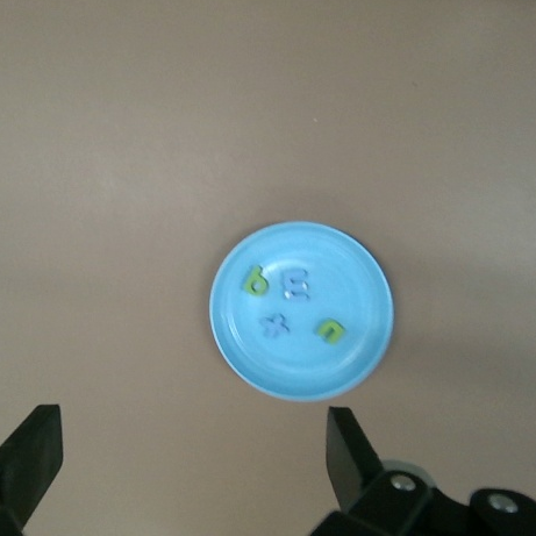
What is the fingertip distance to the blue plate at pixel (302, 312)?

Roughly 0.369 m.

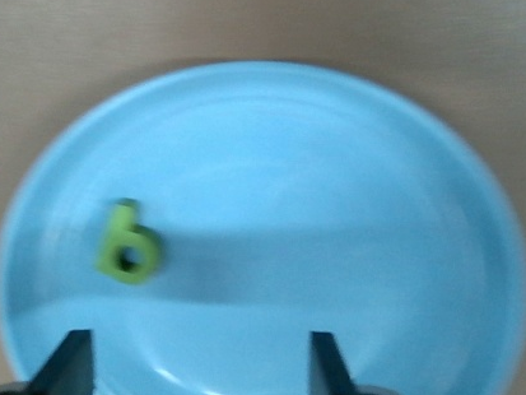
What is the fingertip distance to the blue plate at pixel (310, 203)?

Roughly 0.075 m.

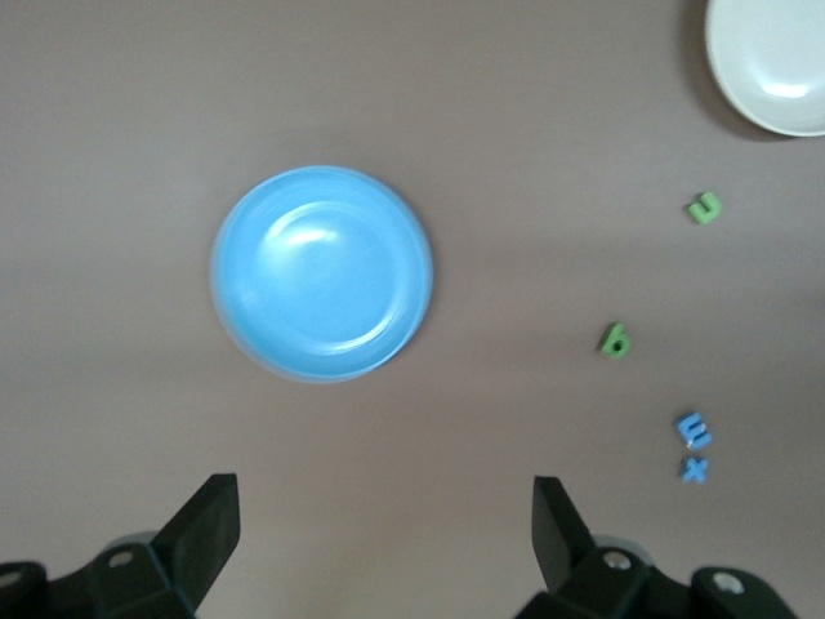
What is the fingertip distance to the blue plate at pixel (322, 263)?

Roughly 0.342 m.

